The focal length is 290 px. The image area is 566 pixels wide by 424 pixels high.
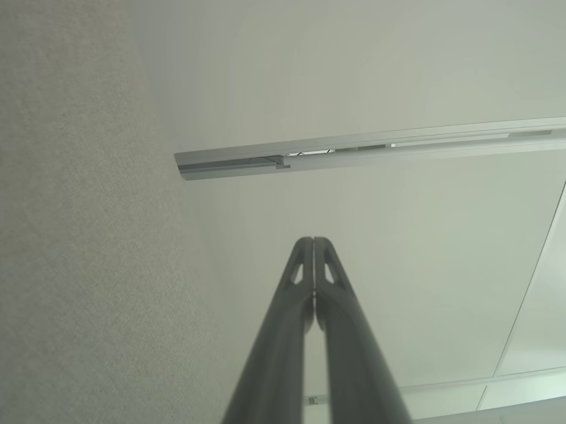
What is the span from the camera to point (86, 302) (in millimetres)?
210

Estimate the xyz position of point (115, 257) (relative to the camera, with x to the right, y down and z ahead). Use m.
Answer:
(-0.131, 0.036, 0.244)

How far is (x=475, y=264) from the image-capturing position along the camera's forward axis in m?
0.787

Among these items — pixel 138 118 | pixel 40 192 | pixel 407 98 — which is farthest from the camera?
pixel 407 98

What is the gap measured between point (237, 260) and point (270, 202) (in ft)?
0.656

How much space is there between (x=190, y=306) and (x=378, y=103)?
500 mm

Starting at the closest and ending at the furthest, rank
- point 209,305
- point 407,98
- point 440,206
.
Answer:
point 209,305 < point 407,98 < point 440,206

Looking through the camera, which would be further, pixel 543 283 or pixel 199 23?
pixel 543 283

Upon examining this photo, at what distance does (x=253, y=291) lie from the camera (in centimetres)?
86.2

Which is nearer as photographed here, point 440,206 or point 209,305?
point 209,305

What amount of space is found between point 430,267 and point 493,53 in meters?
0.550

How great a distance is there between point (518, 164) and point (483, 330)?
0.611 meters

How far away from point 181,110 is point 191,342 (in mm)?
445

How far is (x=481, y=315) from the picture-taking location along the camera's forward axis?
89.1cm

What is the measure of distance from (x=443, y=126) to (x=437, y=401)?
1171 mm

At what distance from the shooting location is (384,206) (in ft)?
2.323

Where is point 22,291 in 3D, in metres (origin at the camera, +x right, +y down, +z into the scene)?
(-0.139, 0.043, 0.167)

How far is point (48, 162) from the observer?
19.2cm

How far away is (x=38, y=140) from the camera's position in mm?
185

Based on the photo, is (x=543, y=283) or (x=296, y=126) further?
(x=543, y=283)

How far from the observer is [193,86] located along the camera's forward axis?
1.908 ft

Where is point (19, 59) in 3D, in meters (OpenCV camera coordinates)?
(-0.153, -0.088, 0.175)

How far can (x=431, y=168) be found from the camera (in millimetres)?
653
